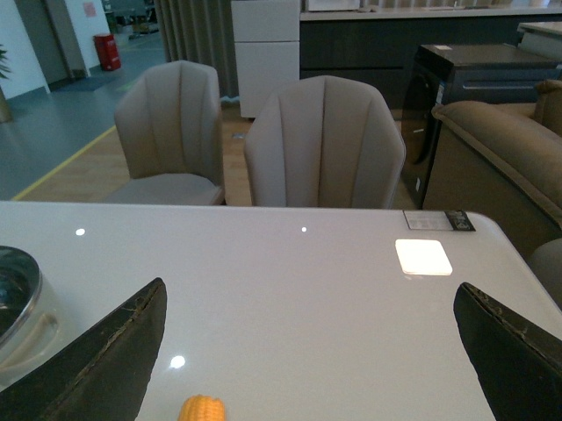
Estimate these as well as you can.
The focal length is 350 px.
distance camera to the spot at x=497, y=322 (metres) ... 0.08
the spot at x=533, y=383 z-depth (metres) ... 0.07
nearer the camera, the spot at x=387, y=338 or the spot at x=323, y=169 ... spot at x=387, y=338
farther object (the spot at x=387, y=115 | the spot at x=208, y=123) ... spot at x=208, y=123
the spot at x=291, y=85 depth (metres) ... 1.01
